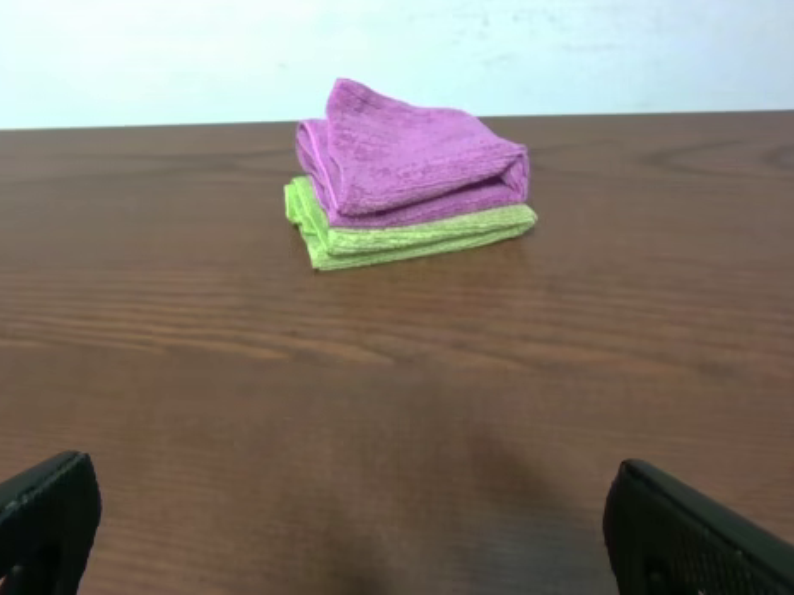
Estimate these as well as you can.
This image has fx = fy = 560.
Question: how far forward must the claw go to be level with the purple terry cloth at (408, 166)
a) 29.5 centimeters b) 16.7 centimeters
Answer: a

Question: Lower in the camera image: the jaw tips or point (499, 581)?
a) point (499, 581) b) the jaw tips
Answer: a

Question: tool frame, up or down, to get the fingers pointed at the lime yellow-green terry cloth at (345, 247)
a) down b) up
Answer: a

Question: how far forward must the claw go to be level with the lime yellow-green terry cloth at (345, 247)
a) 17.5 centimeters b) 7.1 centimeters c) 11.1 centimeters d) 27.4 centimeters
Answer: d

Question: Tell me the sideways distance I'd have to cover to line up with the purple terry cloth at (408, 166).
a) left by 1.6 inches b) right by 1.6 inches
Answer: b

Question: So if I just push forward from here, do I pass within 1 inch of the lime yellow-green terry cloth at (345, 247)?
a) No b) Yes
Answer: a

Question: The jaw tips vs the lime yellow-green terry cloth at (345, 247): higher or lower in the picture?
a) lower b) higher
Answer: a

